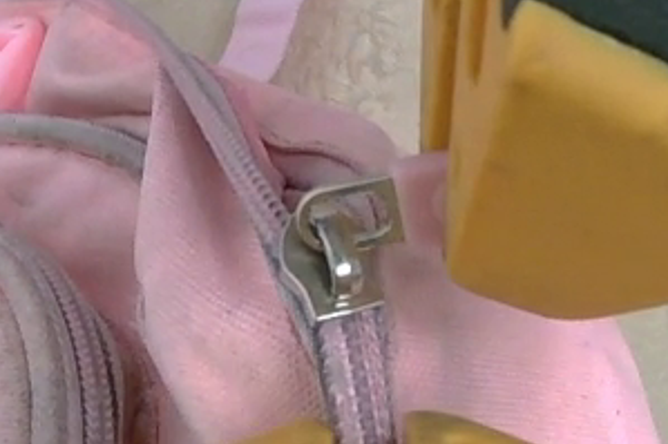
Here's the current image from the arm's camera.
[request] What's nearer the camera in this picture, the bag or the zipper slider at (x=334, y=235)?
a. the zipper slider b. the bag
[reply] a.
